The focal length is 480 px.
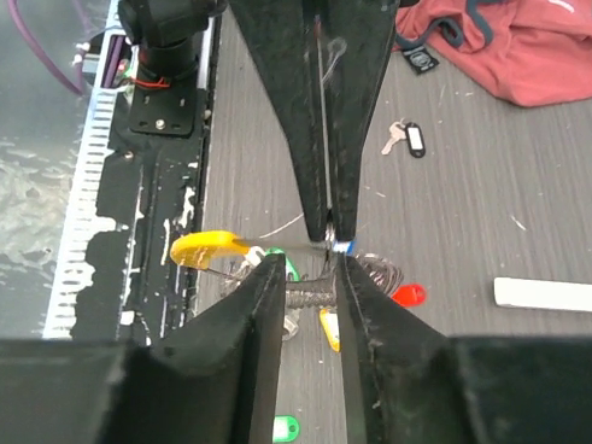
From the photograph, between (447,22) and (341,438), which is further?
(447,22)

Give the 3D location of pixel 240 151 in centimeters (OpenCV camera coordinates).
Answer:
(-6.3, -8.1, 54.6)

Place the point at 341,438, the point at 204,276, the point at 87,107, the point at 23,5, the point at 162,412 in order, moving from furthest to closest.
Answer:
the point at 23,5 > the point at 87,107 > the point at 204,276 > the point at 341,438 > the point at 162,412

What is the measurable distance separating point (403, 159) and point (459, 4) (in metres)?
0.243

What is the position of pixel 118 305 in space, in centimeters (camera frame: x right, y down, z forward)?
(-17.2, 8.1, 47.0)

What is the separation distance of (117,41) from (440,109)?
0.411 m

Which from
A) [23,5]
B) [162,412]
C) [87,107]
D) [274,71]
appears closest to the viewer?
[162,412]

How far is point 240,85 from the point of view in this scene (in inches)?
22.74

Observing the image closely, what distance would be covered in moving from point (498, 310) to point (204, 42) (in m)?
0.472

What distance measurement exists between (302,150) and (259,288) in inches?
1.60

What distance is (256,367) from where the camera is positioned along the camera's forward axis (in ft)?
0.294

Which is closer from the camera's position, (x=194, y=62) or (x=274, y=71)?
(x=274, y=71)

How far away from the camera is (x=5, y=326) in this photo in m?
0.452

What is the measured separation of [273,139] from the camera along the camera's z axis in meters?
0.557

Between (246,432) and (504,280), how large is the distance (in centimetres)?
48.5

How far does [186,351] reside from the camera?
2.93 inches

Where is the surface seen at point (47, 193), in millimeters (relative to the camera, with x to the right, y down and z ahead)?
(-257, -30, 499)

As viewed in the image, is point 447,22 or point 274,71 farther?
point 447,22

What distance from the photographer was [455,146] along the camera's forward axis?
584mm

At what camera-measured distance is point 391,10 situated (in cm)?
10.4

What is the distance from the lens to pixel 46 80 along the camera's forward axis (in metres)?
0.544

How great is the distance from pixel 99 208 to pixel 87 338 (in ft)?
0.434

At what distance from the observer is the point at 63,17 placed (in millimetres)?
578
